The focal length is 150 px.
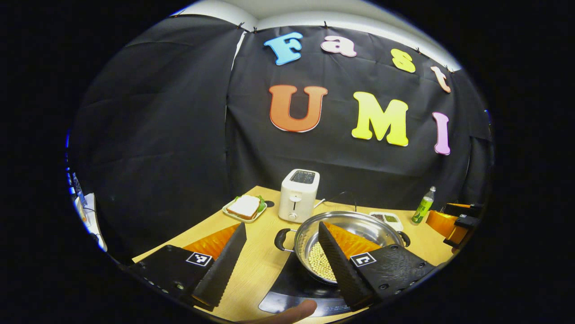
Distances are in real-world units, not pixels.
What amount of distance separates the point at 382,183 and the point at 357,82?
627 mm

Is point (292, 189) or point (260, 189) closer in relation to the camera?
point (292, 189)

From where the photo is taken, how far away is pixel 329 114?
25.86 inches

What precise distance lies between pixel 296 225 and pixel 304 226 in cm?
16.7

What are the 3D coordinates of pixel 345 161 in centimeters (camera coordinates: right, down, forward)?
(29.2, -1.6, 66.3)

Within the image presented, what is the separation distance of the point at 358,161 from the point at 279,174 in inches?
16.54

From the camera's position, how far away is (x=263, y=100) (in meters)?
0.71

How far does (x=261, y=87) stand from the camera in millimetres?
700

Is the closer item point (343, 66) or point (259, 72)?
point (343, 66)

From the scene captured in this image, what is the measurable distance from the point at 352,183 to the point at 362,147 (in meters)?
0.21

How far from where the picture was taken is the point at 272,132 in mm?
729

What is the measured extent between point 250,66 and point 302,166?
2.516 feet

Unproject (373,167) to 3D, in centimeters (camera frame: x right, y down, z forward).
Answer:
(43.9, 1.9, 62.3)

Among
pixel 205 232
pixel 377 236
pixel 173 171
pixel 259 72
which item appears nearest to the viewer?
pixel 377 236

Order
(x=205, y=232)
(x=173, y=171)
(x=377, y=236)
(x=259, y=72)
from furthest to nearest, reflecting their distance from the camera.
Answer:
(x=259, y=72) → (x=173, y=171) → (x=205, y=232) → (x=377, y=236)

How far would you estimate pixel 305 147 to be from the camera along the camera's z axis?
70.5 cm

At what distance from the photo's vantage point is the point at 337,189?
695 mm

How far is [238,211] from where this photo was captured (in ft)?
1.46

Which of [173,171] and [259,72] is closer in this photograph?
[173,171]

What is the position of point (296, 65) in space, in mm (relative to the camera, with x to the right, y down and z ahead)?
(63, -643, 634)

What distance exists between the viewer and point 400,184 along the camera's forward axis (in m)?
0.59

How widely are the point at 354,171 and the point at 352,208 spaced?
0.21 metres

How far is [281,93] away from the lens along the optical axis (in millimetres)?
683
